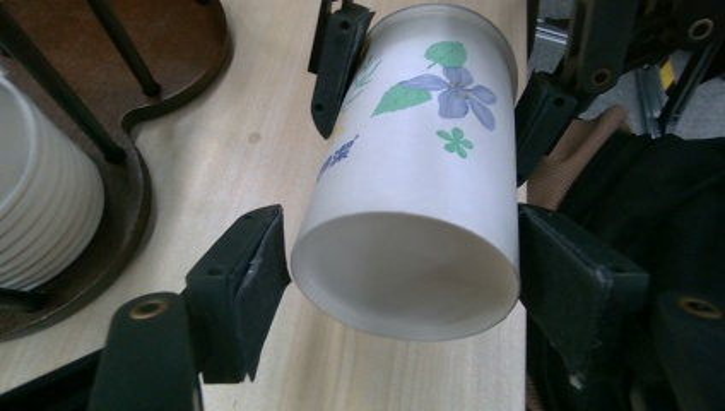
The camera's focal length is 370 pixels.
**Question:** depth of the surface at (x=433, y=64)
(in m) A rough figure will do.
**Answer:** 0.10

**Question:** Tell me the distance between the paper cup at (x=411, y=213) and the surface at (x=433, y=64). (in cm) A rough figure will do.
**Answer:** 5

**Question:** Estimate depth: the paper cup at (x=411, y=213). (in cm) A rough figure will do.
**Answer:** 6

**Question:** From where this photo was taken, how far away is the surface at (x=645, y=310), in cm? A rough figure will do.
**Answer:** 6

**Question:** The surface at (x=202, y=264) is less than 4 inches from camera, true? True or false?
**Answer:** True.

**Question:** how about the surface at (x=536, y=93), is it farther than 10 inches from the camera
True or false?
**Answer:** False.

